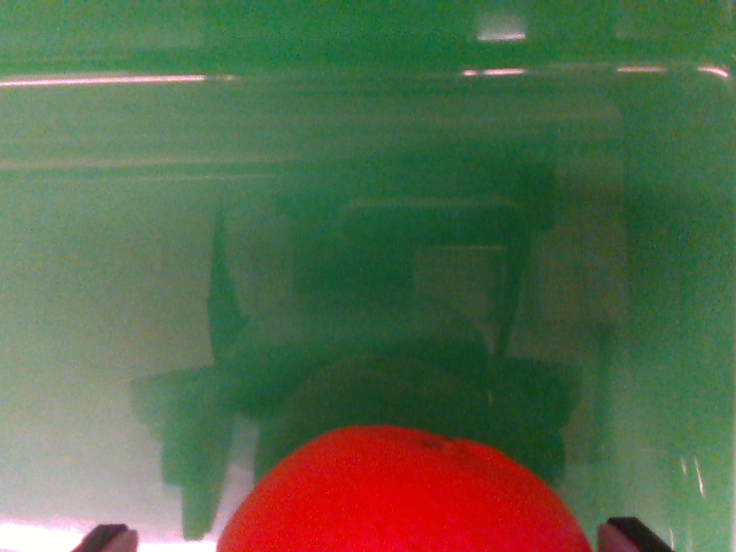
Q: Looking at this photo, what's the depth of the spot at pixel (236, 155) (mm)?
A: 156 mm from the camera.
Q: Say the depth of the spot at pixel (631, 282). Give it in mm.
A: Approximately 160 mm.
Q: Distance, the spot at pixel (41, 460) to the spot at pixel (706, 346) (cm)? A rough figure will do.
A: 15 cm
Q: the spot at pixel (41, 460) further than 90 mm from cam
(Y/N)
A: Y
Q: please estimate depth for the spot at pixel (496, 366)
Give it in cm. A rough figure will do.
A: Around 16 cm.
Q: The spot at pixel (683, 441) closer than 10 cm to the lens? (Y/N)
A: N
